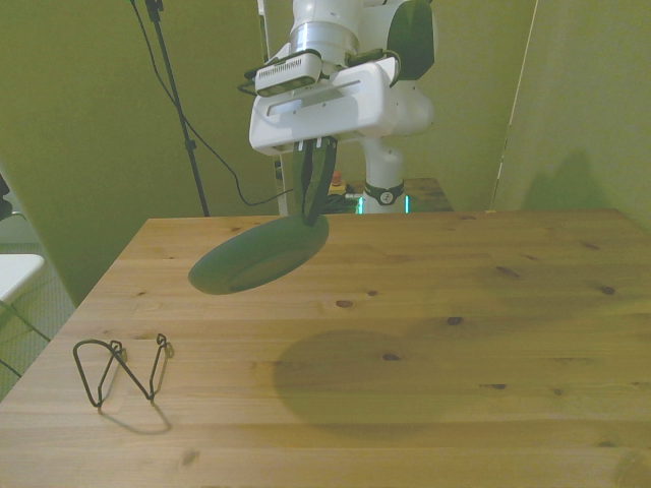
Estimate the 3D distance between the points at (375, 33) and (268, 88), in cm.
15.9
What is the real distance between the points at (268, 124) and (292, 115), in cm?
4.0
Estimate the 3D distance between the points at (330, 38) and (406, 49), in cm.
11.9
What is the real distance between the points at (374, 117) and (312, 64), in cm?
10.6
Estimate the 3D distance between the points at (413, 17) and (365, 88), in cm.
15.7
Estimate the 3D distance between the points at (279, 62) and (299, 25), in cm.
4.7
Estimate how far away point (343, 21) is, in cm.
44.5
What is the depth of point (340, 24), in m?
0.444
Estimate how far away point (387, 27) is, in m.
0.502
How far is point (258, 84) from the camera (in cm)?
49.9
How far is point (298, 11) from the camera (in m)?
0.459
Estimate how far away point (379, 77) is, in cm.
40.5
